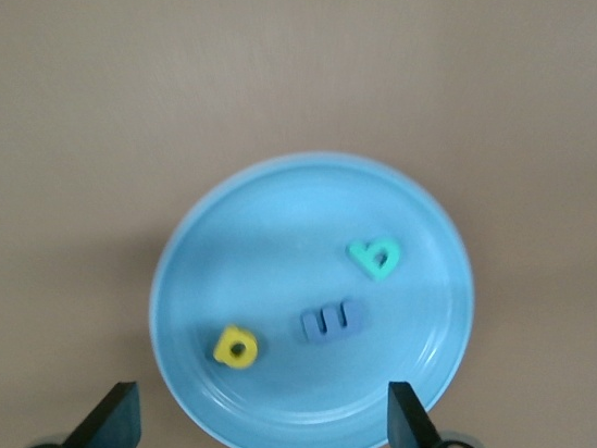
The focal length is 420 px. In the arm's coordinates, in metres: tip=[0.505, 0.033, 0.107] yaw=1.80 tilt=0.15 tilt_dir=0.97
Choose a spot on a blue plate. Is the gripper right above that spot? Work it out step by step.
Blue plate: at (260, 257)
Where the gripper would land: (258, 296)
Gap right in the image ≈ 0.003 m
Gap up in the image ≈ 0.025 m
Image right, in the arm's axes = (cos(yaw), sin(yaw)) = (cos(1.80), sin(1.80)) = (-0.227, 0.974)
Image up, in the arm's axes = (-sin(yaw), cos(yaw)) = (-0.974, -0.227)
Move = gap right × image right + gap up × image up = 0.003 × (-0.227, 0.974) + 0.025 × (-0.974, -0.227) = (-0.025, -0.003) m
New position = tip + move = (0.505, 0.033) + (-0.025, -0.003) = (0.480, 0.030) m
Distance to move = √((-0.025)² + (-0.003)²) = 0.025 m
Lined up (within 0.02 m)? 0.025 ≥ 0.02, so no
